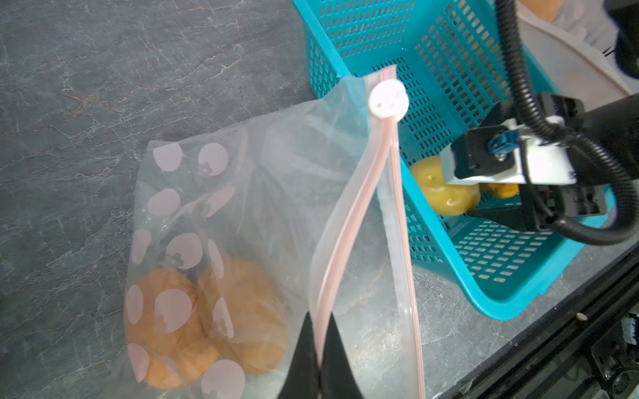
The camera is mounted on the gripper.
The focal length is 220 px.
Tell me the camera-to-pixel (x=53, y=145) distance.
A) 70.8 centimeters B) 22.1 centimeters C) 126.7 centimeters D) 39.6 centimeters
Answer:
B
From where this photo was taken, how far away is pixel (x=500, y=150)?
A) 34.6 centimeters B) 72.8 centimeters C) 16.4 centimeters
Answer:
C
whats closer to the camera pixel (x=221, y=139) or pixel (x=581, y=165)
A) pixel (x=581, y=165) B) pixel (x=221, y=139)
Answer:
A
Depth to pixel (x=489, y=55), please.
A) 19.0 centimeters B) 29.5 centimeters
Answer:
B
